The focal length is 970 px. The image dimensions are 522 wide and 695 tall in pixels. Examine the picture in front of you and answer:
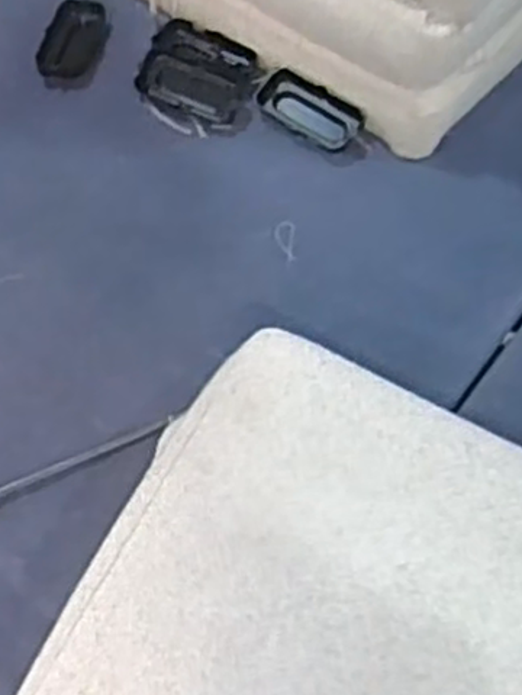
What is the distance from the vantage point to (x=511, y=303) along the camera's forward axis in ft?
3.02

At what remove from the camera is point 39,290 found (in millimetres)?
902

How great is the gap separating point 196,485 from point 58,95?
0.51 metres

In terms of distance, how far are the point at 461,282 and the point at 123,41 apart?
449mm

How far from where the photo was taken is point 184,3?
1057 millimetres

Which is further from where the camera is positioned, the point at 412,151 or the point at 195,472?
the point at 412,151

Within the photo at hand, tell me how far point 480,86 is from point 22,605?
670 mm

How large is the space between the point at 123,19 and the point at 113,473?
53.7 cm

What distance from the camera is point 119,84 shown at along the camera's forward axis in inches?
40.15

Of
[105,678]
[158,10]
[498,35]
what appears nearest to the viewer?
[105,678]

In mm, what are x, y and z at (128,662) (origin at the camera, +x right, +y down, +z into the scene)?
(-89, 209, 659)

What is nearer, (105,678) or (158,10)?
(105,678)

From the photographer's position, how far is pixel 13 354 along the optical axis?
87.0 cm

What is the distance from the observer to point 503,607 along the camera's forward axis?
68.2 cm

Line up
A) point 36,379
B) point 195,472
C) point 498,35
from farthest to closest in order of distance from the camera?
point 498,35 → point 36,379 → point 195,472

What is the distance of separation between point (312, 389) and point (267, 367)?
4.0 centimetres

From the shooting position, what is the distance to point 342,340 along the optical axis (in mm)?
888

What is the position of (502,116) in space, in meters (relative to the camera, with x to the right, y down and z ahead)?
(0.254, -0.245, 1.040)

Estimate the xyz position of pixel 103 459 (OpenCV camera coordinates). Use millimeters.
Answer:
(-132, 93, 815)

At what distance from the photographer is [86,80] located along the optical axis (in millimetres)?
1024

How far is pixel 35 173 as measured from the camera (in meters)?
0.97

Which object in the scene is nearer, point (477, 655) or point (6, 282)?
point (477, 655)

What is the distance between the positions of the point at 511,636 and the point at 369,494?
0.13m
